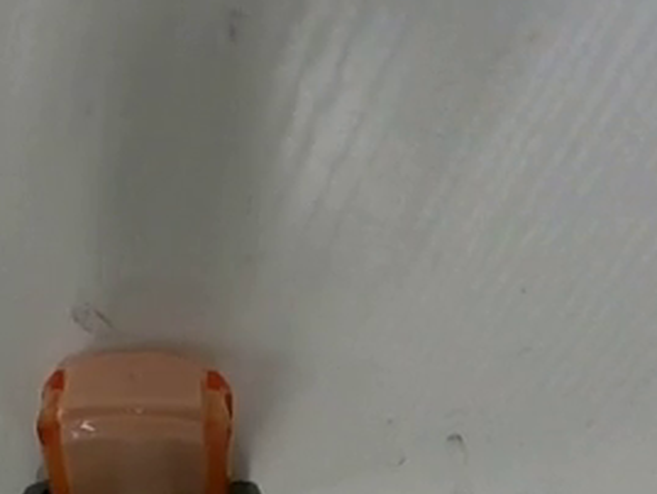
Q1. Report the depth value at the surface at (1, 204). No need to be exact.
A1. 114 millimetres.

Q2. Distance of the surface at (604, 59) from the lens? No need to be exact.
A2. I'd say 120 millimetres.

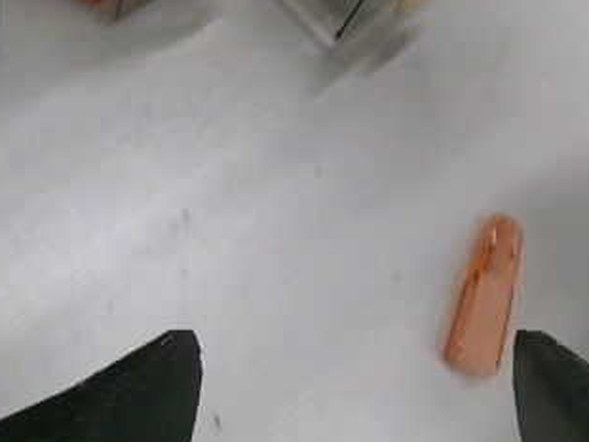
Q3. Report the depth value at the surface at (398, 59). No need to be exact.
A3. 398 millimetres.

Q4. Distance of the surface at (403, 353) from the lens? No need to be exact.
A4. I'd say 340 millimetres.

